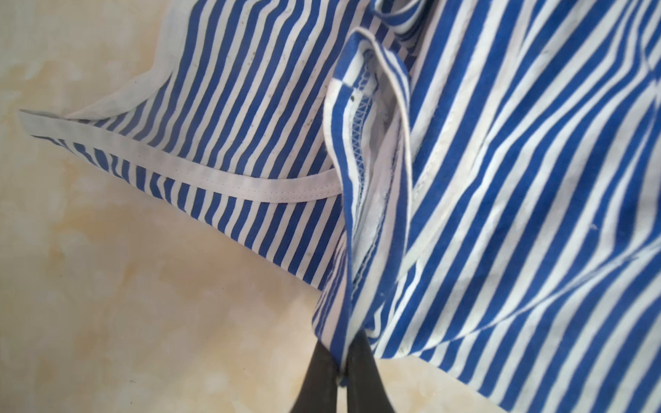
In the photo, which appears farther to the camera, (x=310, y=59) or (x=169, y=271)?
(x=169, y=271)

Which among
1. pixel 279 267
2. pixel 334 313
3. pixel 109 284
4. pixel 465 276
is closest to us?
pixel 334 313

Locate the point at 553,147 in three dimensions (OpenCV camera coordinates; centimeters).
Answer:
(9.5, -2.3, 9.8)

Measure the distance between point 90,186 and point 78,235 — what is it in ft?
0.110

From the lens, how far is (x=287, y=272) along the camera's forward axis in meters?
0.144

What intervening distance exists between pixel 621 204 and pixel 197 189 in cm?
20.5

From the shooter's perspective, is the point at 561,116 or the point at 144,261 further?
the point at 144,261

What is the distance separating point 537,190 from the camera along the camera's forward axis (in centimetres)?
10.2

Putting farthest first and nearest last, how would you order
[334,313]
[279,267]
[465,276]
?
[279,267], [465,276], [334,313]

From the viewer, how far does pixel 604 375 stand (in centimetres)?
10.6

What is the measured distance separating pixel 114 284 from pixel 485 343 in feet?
0.741

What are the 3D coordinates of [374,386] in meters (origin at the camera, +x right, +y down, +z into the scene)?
(0.011, 0.043, 0.063)

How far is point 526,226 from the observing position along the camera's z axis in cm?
10.3

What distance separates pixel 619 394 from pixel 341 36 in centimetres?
20.3

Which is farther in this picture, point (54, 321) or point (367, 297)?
point (54, 321)

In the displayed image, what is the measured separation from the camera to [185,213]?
153mm

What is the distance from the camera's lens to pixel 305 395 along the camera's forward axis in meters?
0.062

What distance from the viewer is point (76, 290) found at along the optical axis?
173 millimetres

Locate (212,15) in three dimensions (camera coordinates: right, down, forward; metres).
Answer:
(-0.066, -0.101, 0.136)

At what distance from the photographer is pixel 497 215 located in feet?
0.350

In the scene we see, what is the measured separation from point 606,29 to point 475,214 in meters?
0.079

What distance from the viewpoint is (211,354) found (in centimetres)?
15.8

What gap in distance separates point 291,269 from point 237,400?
89 mm
